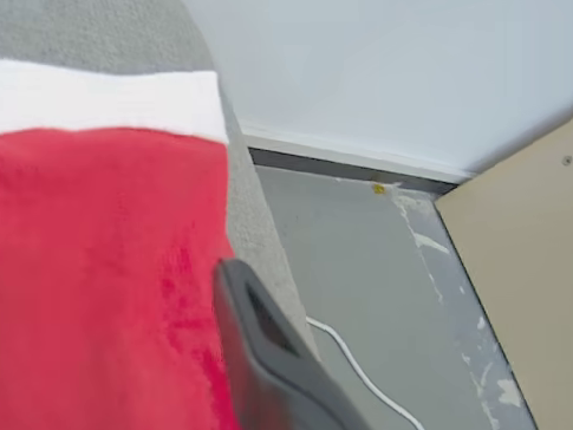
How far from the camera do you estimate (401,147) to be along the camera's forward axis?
3.180ft

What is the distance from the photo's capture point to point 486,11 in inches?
29.54

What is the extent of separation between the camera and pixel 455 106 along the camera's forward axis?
913 mm

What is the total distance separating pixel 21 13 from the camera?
26.2 cm

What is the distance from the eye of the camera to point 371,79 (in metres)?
0.792

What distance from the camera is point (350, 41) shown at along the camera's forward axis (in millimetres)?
719

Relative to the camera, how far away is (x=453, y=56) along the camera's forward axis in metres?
0.805

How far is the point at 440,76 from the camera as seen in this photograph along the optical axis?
2.730 feet
